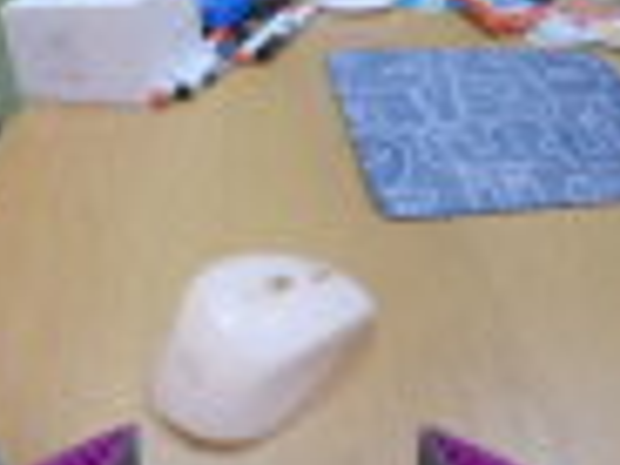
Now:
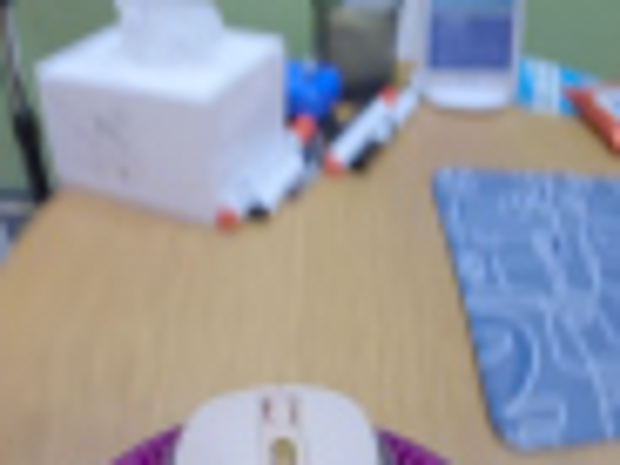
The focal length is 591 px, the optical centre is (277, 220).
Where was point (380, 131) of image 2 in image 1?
[281, 30]
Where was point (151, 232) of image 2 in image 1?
[100, 118]
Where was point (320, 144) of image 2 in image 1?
[231, 44]
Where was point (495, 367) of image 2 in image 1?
[375, 169]
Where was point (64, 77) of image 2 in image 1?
[20, 7]
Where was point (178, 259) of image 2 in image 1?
[123, 131]
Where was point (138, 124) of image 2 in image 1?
[83, 34]
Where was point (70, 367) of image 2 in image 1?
[45, 208]
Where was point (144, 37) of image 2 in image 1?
out of view
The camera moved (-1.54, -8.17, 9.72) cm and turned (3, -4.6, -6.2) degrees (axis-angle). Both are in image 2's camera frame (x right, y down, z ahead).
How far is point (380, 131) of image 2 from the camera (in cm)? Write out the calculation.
In image 1: (281, 30)
Lens distortion: too large to triangulate
Depth by eye ~ 47.5 cm
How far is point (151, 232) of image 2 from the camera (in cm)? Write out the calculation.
In image 1: (100, 118)
Lens distortion: too large to triangulate
Depth by eye ~ 39.2 cm
